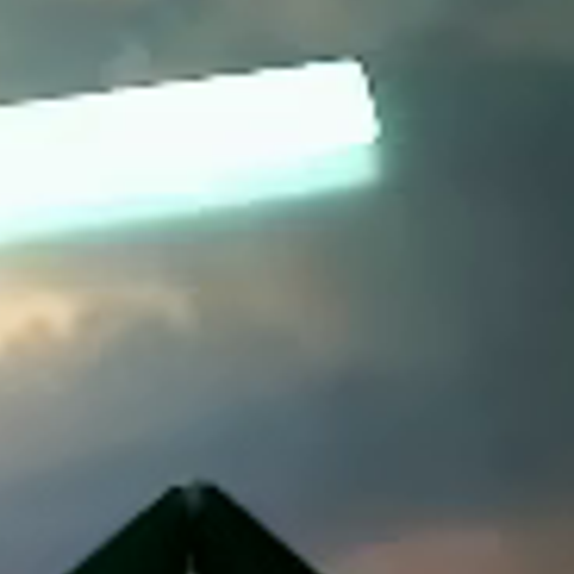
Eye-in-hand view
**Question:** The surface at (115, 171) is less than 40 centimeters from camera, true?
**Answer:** No.

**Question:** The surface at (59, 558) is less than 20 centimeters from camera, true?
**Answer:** No.

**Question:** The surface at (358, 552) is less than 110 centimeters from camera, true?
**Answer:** Yes.

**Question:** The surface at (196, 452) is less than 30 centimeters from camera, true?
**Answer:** No.

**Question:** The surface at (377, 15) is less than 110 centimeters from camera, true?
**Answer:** Yes.

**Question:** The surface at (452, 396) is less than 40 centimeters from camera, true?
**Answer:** No.

